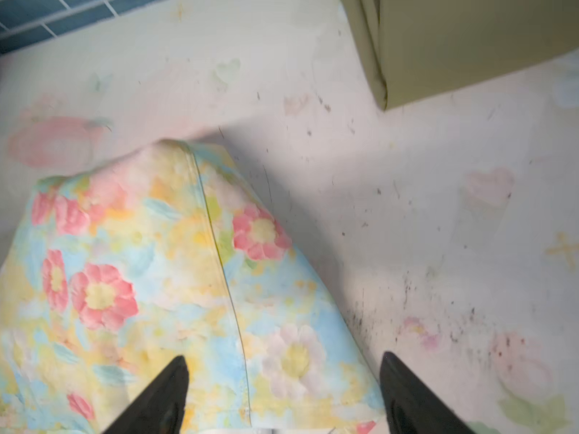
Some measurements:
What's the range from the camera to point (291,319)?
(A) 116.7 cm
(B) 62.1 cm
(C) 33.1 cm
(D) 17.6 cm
(D) 17.6 cm
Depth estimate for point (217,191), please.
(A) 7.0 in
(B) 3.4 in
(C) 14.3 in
(A) 7.0 in
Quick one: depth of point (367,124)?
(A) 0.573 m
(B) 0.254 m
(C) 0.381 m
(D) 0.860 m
(B) 0.254 m
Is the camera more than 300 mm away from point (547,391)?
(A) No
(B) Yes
(A) No
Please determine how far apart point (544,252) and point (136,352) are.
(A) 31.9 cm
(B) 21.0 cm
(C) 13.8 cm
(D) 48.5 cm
(A) 31.9 cm
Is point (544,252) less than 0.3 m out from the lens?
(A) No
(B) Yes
(B) Yes
